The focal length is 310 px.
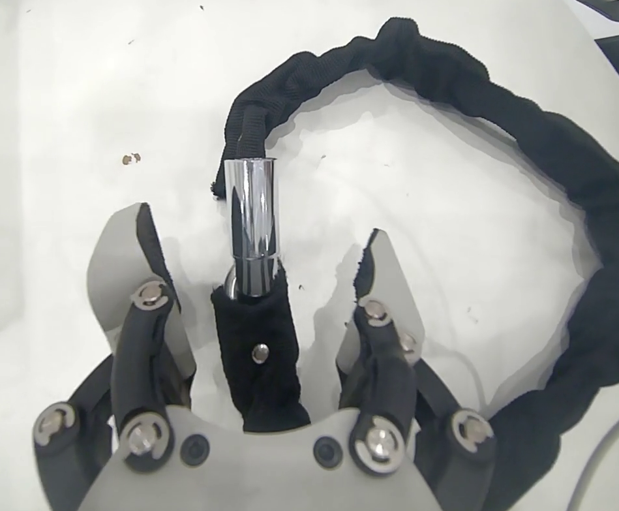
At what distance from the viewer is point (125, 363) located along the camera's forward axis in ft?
0.23

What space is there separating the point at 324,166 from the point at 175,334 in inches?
4.23

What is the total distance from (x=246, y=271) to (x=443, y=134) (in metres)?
0.13

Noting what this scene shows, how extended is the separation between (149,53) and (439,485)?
0.22m

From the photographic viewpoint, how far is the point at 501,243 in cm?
15.8

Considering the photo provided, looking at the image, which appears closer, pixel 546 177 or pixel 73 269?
pixel 73 269

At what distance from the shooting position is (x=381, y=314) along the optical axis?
9.2 centimetres

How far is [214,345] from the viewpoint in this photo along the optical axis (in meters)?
0.13

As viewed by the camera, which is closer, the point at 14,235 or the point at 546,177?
the point at 14,235

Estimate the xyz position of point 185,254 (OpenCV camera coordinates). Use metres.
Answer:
(-0.057, 0.000, 0.138)

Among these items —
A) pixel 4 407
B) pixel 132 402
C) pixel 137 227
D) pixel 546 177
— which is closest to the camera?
pixel 132 402

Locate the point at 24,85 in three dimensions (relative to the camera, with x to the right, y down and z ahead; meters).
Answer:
(-0.160, -0.096, 0.143)

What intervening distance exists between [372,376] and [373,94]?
0.482ft

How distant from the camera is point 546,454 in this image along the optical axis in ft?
0.39

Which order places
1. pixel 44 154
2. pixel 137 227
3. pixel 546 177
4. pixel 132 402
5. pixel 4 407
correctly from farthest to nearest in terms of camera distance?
pixel 546 177, pixel 44 154, pixel 4 407, pixel 137 227, pixel 132 402

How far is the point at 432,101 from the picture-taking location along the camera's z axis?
166 millimetres

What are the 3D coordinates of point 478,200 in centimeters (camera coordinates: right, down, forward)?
(8.2, -2.7, 16.1)

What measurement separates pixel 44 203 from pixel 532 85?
0.888ft

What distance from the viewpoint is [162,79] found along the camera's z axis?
0.505 feet

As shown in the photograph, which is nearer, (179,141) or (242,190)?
(242,190)

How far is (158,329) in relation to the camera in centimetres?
7.7

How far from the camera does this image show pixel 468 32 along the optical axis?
18.5 centimetres
